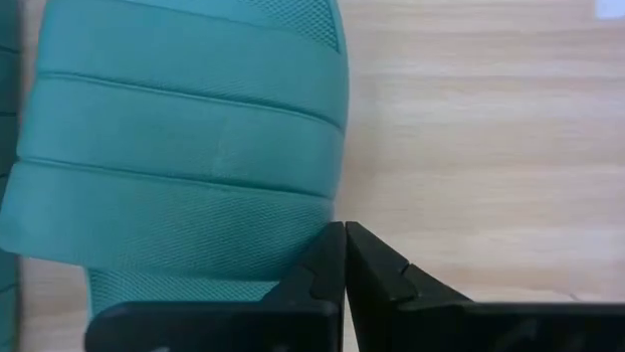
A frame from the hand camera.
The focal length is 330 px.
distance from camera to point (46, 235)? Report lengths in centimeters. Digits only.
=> 8.9
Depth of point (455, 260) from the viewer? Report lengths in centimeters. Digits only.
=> 16.2
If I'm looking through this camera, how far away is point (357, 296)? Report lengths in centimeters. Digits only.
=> 8.4
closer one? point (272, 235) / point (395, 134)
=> point (272, 235)
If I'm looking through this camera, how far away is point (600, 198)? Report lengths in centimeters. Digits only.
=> 16.0
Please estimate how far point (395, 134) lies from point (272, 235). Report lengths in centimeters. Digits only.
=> 8.3
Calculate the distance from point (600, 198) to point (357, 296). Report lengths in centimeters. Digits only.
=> 15.3
